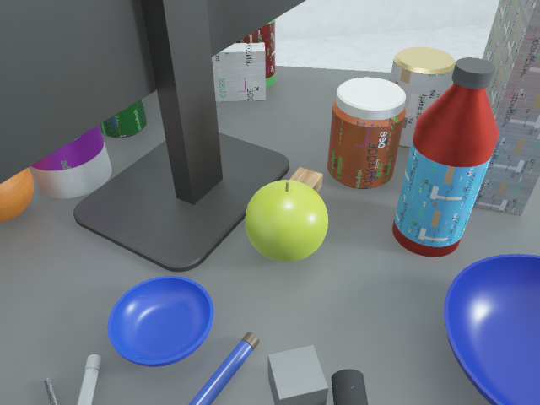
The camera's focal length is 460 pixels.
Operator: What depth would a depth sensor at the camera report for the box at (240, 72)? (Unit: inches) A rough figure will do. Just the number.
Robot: 27
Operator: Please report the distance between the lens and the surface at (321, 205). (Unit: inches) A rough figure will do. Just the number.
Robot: 17
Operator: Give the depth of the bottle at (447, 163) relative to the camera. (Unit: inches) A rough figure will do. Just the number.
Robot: 15
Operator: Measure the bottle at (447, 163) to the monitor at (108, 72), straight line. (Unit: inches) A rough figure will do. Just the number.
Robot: 12
